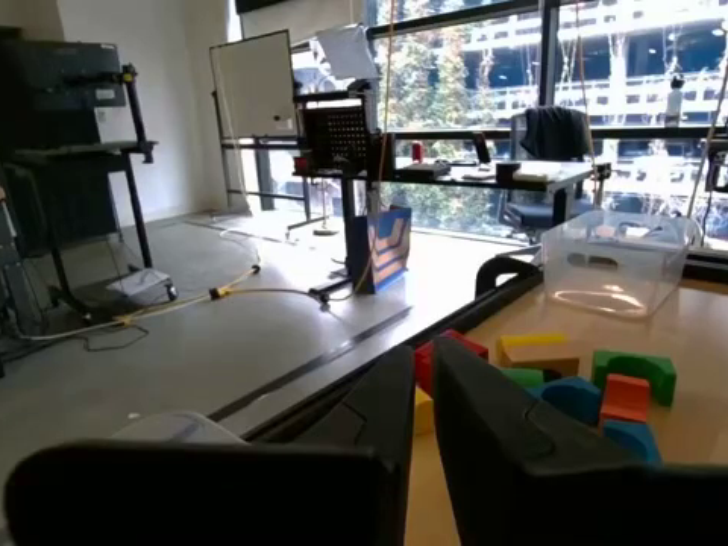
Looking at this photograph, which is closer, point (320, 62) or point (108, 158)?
point (108, 158)

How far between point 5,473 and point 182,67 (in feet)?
13.760

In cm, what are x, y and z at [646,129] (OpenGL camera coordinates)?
(168.9, 85.6, -293.4)

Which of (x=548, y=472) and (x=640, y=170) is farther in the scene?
(x=640, y=170)

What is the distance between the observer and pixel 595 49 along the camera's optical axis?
299.2 centimetres

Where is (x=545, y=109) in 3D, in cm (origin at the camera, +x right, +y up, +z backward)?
(115.1, 103.6, -312.8)

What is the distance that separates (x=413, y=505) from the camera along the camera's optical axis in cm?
31.6

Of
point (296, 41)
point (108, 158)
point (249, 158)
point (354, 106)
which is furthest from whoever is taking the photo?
point (249, 158)

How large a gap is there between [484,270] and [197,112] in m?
4.986

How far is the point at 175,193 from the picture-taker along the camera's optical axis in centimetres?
501.8

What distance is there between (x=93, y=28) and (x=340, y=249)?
2.828m

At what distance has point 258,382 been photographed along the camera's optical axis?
2168 mm

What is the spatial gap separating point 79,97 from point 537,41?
2759 millimetres

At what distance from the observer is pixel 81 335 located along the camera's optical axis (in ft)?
8.869

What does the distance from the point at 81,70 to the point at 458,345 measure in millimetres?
3023

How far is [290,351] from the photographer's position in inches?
95.99

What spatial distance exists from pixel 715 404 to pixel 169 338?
261.7 cm

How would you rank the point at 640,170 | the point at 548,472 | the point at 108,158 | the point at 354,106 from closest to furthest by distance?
the point at 548,472 → the point at 354,106 → the point at 108,158 → the point at 640,170

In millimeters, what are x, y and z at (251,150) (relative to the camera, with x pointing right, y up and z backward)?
(-1128, 1215, -4889)

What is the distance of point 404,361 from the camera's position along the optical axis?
0.091 metres

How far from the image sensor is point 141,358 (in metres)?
2.419

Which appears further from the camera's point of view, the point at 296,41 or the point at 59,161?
the point at 296,41

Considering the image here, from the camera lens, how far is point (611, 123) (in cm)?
303.8
